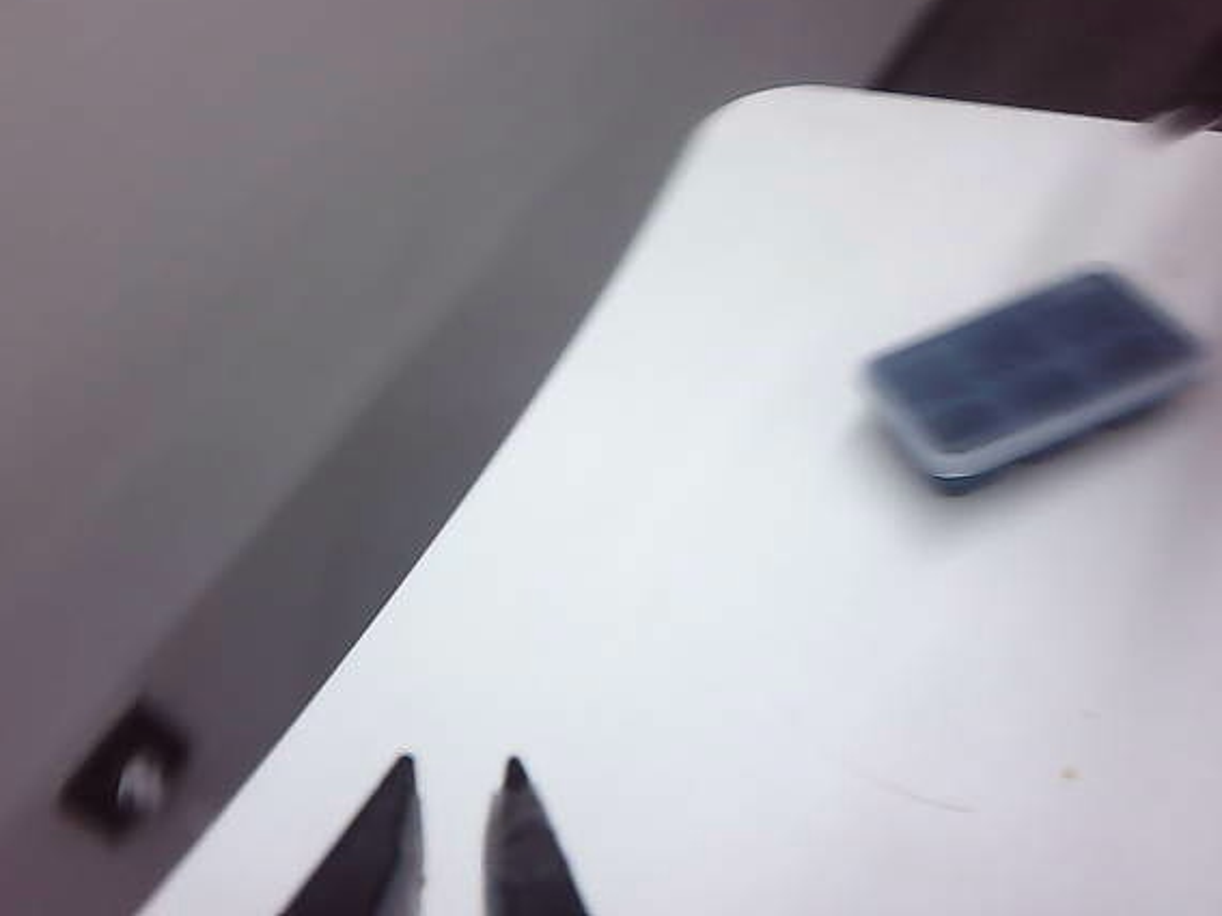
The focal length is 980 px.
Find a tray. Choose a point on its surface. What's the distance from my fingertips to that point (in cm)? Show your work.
Where the fingertips would meet: at (454, 793), depth ≈ 9.5 cm
Tray: at (1033, 373), depth ≈ 38.2 cm
Forward = object depth - fingertip depth = 38.2 - 9.5 = 28.7 cm
Right of the fingertips ≈ 19.7 cm
Down from the fingertips ≈ -4.9 cm
Straight-line distance = √(forward² + right² + down²) = √(28.7² + 19.7² + (-4.9)²) = 35.2 cm
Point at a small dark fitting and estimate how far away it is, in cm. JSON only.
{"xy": [126, 774], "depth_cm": 74.9}
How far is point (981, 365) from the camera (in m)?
0.391
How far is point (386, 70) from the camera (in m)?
0.752
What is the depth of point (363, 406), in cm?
83.5
